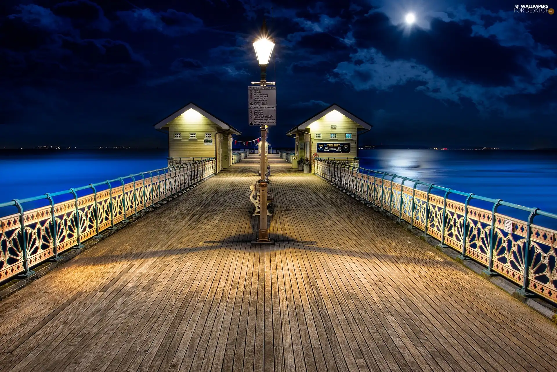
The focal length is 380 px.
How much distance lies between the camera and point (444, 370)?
3.32m

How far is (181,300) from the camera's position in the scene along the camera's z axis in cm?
480

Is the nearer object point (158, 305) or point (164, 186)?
point (158, 305)

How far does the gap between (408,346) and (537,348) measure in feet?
4.04

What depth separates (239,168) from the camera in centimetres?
3130

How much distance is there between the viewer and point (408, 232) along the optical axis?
869 cm

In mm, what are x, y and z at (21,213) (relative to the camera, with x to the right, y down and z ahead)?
(-3659, 390, 5348)

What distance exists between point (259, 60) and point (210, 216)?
4.75 metres

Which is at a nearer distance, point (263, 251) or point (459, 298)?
point (459, 298)

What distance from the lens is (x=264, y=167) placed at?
7770 millimetres

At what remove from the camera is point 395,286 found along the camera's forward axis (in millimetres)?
5262

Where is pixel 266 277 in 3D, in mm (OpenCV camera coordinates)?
(-180, 1370, 5625)

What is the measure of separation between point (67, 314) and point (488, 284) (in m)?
5.52

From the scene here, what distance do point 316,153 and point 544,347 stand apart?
24.0m

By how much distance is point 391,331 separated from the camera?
399cm

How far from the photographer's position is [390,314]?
4.39m

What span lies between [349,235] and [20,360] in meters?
6.27

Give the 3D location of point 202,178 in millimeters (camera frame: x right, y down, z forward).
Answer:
(-4264, -429, 20969)

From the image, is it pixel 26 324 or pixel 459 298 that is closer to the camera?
pixel 26 324

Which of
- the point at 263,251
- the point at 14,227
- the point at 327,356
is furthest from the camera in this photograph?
the point at 263,251

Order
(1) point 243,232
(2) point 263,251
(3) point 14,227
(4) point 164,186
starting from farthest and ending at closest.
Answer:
(4) point 164,186, (1) point 243,232, (2) point 263,251, (3) point 14,227

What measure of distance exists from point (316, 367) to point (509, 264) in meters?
3.55

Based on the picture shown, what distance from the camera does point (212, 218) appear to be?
10.2 metres
